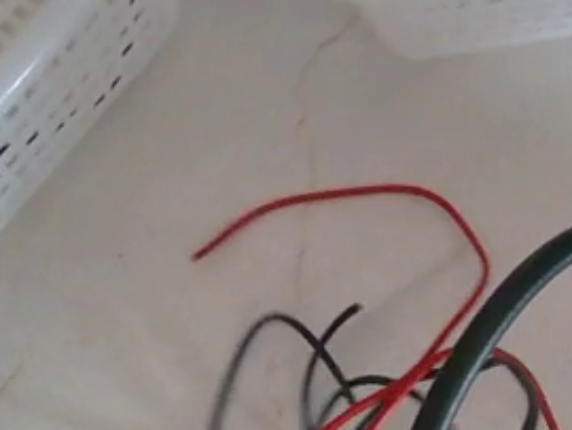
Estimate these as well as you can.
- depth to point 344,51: 36.8 cm.
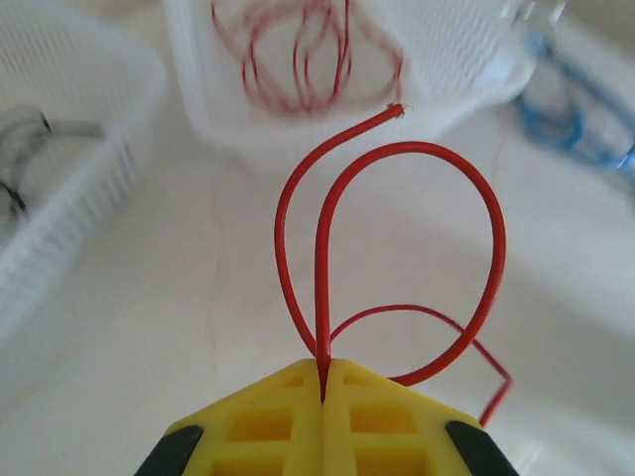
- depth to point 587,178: 38.6 cm.
